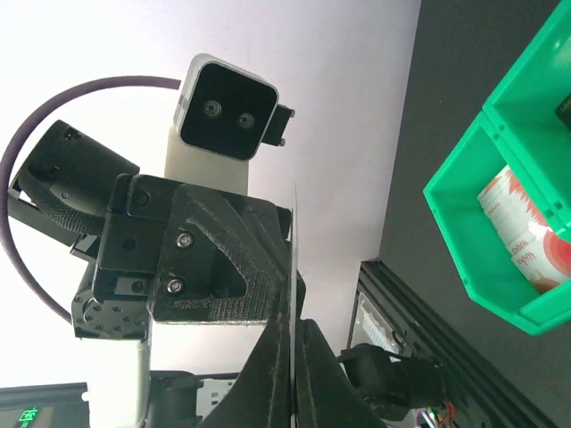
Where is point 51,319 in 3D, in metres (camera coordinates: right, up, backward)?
(-0.462, -0.209, -0.692)

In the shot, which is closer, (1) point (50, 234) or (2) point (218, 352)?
(1) point (50, 234)

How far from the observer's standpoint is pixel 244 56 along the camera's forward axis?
62.1 centimetres

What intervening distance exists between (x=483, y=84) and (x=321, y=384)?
49.0 centimetres

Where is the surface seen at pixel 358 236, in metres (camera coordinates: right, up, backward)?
(0.168, -0.048, -0.771)

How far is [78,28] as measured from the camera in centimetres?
56.1

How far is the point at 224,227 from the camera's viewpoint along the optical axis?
14.1 cm

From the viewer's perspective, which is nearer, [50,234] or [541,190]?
[50,234]

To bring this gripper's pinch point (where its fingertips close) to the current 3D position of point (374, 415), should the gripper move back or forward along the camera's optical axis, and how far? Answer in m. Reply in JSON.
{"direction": "back", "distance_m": 0.045}

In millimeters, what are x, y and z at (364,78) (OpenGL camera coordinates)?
(159, 262, -668)

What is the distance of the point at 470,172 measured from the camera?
385mm

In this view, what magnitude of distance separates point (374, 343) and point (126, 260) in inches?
25.36

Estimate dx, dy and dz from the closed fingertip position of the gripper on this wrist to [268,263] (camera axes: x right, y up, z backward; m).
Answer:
(-0.008, 0.016, -0.030)

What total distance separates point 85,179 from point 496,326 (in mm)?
448

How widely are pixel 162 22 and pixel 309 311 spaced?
652 mm

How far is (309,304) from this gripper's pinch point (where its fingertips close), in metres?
0.73

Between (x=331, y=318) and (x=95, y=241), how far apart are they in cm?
67.4

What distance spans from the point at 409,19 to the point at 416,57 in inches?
4.55

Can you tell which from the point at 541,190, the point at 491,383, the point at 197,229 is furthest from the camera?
the point at 491,383

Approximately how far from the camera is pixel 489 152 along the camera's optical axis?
361 mm

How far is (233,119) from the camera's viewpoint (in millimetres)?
177

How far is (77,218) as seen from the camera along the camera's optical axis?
221 millimetres

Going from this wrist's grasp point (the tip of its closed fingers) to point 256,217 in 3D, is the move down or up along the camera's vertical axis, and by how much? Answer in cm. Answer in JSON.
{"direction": "up", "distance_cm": 3.2}

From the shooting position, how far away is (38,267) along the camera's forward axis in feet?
2.13

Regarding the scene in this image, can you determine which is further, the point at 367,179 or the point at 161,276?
the point at 367,179

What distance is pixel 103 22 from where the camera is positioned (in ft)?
1.86

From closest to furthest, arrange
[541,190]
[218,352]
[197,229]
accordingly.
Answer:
1. [197,229]
2. [541,190]
3. [218,352]
